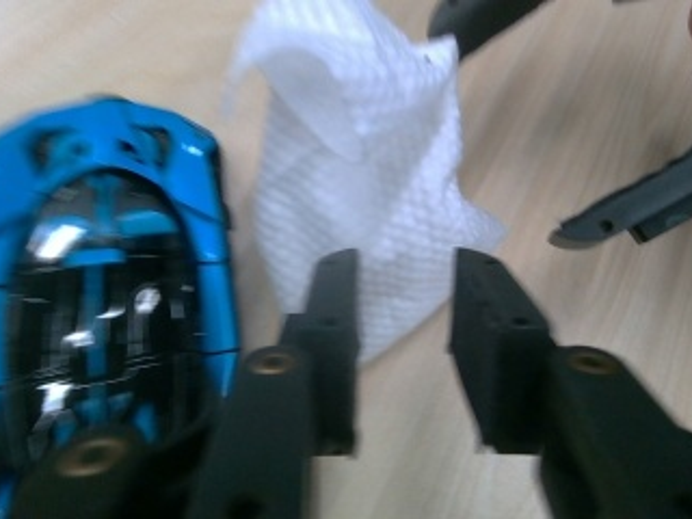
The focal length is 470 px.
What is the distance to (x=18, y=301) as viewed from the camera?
10.9cm

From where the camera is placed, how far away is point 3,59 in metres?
0.16

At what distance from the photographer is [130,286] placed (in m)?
0.11

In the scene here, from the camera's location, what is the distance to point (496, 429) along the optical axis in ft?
0.24

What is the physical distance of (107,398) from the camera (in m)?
0.10

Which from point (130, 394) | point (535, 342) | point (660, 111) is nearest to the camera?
point (535, 342)

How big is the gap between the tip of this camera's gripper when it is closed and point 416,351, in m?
0.05

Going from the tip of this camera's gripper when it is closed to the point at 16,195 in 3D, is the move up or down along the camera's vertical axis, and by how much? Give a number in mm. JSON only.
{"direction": "up", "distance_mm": 24}

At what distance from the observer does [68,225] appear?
121 millimetres

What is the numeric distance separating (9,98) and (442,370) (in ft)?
0.55

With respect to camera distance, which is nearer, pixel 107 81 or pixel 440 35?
pixel 440 35

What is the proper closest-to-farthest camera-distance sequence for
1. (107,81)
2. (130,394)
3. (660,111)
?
1. (130,394)
2. (107,81)
3. (660,111)

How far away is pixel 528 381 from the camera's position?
73 mm

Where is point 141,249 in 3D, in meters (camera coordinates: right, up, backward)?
(-0.051, 0.002, -0.120)

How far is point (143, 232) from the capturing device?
12.4cm

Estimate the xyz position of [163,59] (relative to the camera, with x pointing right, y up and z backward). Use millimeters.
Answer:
(-66, 73, -172)

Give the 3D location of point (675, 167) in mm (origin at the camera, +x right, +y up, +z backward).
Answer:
(80, 22, -110)

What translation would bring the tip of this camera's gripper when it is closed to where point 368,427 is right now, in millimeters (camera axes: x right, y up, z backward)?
(-6, -44, -32)

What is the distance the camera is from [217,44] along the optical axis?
18.0 cm

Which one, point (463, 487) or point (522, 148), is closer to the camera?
point (463, 487)

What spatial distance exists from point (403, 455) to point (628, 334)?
0.340 feet

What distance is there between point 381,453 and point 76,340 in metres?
0.09

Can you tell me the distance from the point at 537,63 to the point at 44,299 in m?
0.22

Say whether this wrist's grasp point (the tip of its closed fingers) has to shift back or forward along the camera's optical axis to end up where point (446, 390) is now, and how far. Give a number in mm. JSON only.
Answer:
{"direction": "forward", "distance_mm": 41}

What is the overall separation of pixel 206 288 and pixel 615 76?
225 mm

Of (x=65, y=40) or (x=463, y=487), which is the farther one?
(x=65, y=40)

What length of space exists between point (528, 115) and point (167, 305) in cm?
17.2
